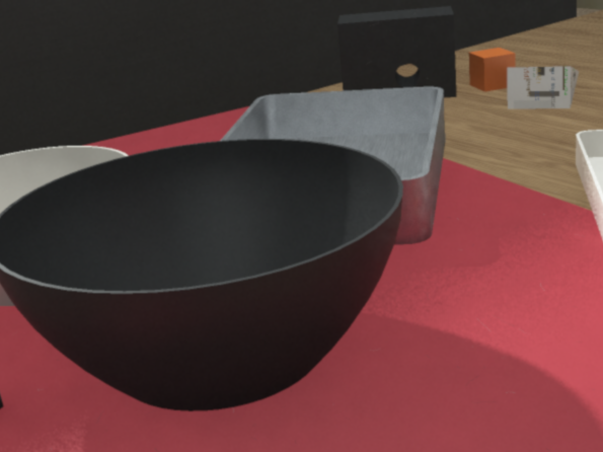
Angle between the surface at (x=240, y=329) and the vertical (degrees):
20 degrees
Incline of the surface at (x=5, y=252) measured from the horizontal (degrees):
75 degrees
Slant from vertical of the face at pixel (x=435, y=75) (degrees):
0 degrees
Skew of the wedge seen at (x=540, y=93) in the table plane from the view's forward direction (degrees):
21 degrees
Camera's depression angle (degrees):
22 degrees
